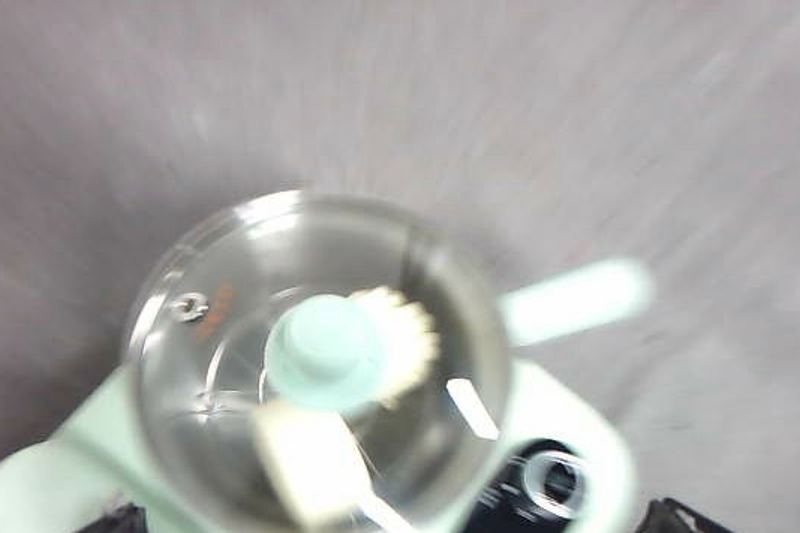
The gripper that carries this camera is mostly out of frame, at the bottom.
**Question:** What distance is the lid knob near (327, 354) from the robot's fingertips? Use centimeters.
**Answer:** 11.8 centimeters

